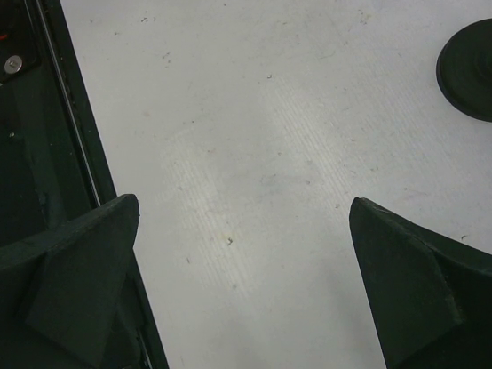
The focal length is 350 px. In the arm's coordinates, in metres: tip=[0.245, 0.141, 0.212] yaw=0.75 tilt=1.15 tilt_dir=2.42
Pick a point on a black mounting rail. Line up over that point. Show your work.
Black mounting rail: pixel (57, 118)
Where the gripper would land: (292, 235)
Gap right in the picture ≈ -0.305 m
Gap up in the picture ≈ 0.153 m
Picture right, in the arm's axes = (cos(yaw), sin(yaw)) = (cos(0.75), sin(0.75)) = (0.732, 0.682)
Picture up, in the arm's axes = (-sin(yaw), cos(yaw)) = (-0.682, 0.732)
Move = gap right × picture right + gap up × picture up = -0.305 × (0.732, 0.682) + 0.153 × (-0.682, 0.732) = (-0.328, -0.096) m
New position = tip + move = (0.245, 0.141) + (-0.328, -0.096) = (-0.083, 0.045) m
Length of the move = √((-0.328)² + (-0.096)²) = 0.342 m
Lined up before moving (within 0.02 m)? 0.342 ≥ 0.02, so no
